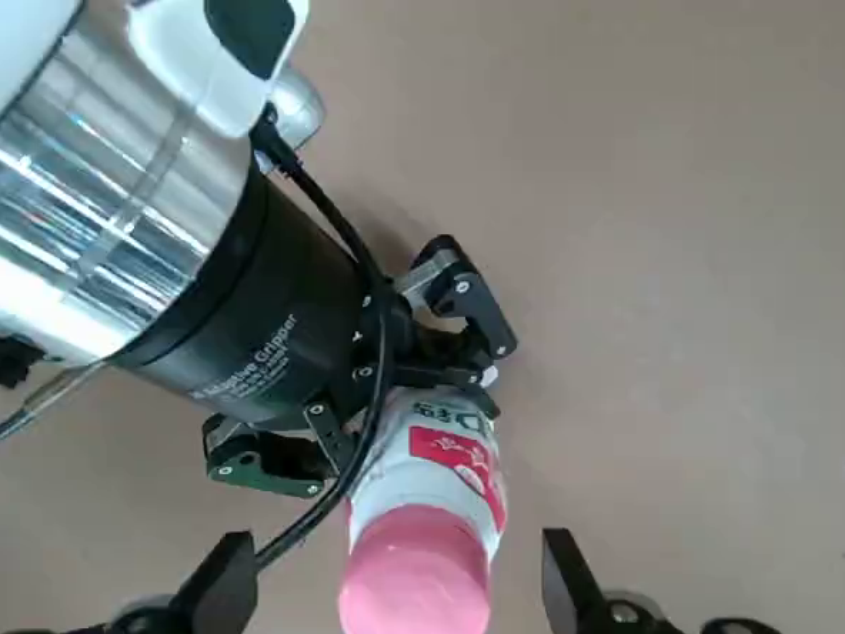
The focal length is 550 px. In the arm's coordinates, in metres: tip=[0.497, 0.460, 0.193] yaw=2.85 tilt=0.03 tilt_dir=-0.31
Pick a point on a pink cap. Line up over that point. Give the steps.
Pink cap: at (413, 599)
Where the gripper would land: (402, 538)
Offset right in the picture ≈ 0.004 m
Offset up in the picture ≈ -0.008 m
Picture right, in the arm's axes = (cos(yaw), sin(yaw)) = (cos(2.85), sin(2.85)) = (-0.958, 0.287)
Picture up, in the arm's axes = (-sin(yaw), cos(yaw)) = (-0.287, -0.958)
Move = offset right * picture right + offset up * picture up = 0.004 * (-0.958, 0.287) + (-0.008) * (-0.287, -0.958) = (-0.002, 0.009) m
Target = tip + move = (0.497, 0.460) + (-0.002, 0.009) = (0.495, 0.469) m
Distance to move = sqrt((-0.002)^2 + 0.009^2) = 0.009 m
Lined up before moving (within 0.02 m)? 0.009 < 0.02, so yes
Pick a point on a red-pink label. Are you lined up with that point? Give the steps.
Red-pink label: at (457, 453)
Where the gripper would land: (402, 538)
Offset right in the picture ≈ 0.015 m
Offset up in the picture ≈ 0.014 m
Picture right, in the arm's axes = (cos(yaw), sin(yaw)) = (cos(2.85), sin(2.85)) = (-0.958, 0.287)
Picture up, in the arm's axes = (-sin(yaw), cos(yaw)) = (-0.287, -0.958)
Move = offset right * picture right + offset up * picture up = 0.015 * (-0.958, 0.287) + 0.014 * (-0.287, -0.958) = (-0.018, -0.009) m
Target = tip + move = (0.497, 0.460) + (-0.018, -0.009) = (0.479, 0.451) m
Distance to move = sqrt((-0.018)^2 + (-0.009)^2) = 0.02012 m
Lined up (within 0.02 m)? 0.02012 >= 0.02, so no
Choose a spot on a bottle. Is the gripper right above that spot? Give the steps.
Bottle: at (428, 506)
Where the gripper would land: (402, 538)
Offset right in the picture ≈ 0.007 m
Offset up in the picture ≈ 0.007 m
Picture right, in the arm's axes = (cos(yaw), sin(yaw)) = (cos(2.85), sin(2.85)) = (-0.958, 0.287)
Picture up, in the arm's axes = (-sin(yaw), cos(yaw)) = (-0.287, -0.958)
Move = offset right * picture right + offset up * picture up = 0.007 * (-0.958, 0.287) + 0.007 * (-0.287, -0.958) = (-0.009, -0.005) m
Target = tip + move = (0.497, 0.460) + (-0.009, -0.005) = (0.488, 0.455) m
Distance to move = sqrt((-0.009)^2 + (-0.005)^2) = 0.010 m
Lined up (within 0.02 m)? 0.010 < 0.02, so yes
